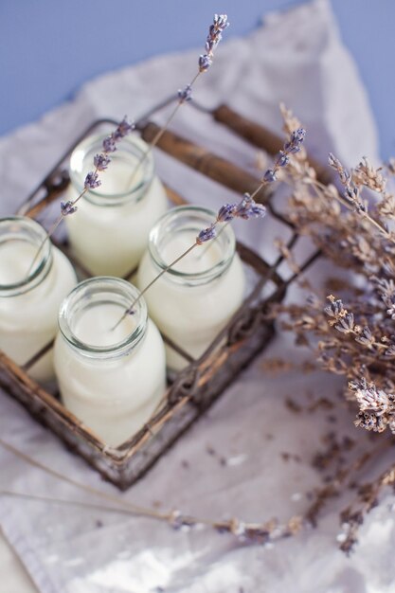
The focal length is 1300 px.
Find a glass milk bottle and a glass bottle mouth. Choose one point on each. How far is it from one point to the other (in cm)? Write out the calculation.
Glass milk bottle: pixel (108, 358), depth ~ 72.3 cm
Glass bottle mouth: pixel (99, 307), depth ~ 75.5 cm
Difference across the image ~ 2.9 cm
Depth difference = 75.5 - 72.3 = 3.2 cm
Straight-line distance = sqrt(difference across the image**2 + depth difference**2) = sqrt(2.9**2 + 3.2**2) = 4.3 cm
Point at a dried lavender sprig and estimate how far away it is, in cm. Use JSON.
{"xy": [187, 90], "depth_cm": 71.5}
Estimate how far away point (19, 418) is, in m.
0.885
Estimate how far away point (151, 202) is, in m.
0.799
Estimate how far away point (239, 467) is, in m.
0.889
